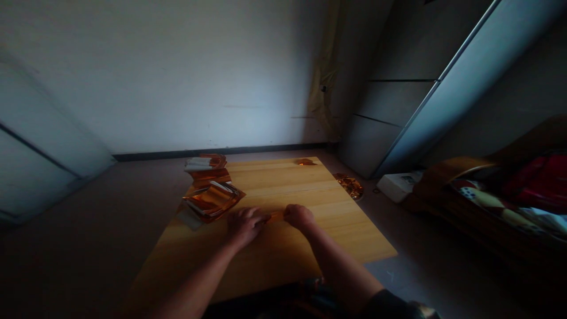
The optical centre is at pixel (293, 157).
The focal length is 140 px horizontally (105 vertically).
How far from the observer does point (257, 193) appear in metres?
0.53

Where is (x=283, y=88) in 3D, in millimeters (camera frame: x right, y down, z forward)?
(-106, -936, 1422)

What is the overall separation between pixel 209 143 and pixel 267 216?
1.59m

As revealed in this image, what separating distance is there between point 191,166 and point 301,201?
47.2cm

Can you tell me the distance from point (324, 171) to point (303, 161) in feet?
0.45

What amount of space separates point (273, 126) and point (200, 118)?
2.557ft

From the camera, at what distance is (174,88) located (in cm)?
136.3

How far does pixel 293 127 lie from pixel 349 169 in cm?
93.4

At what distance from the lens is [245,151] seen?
193.3cm

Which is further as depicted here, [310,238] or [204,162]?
[204,162]

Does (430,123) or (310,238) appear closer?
(310,238)

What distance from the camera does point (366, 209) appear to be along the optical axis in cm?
128.3

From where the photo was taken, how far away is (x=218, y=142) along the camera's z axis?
66.96 inches

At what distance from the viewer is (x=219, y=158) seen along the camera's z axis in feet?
2.16

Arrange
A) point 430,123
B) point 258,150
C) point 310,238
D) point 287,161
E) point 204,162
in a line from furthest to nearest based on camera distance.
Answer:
point 258,150, point 430,123, point 287,161, point 204,162, point 310,238

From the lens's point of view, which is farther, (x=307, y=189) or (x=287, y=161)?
(x=287, y=161)

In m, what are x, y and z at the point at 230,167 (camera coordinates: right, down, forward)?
(-0.315, 0.066, 0.688)

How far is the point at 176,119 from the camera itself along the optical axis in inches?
57.95

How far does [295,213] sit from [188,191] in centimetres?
44.5

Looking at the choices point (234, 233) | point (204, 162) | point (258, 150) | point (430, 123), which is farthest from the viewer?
point (258, 150)

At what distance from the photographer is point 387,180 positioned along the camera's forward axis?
4.021 feet

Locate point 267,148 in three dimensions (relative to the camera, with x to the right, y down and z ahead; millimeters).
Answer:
(-371, -170, 1926)

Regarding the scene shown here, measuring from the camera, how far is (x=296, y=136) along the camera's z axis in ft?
6.03
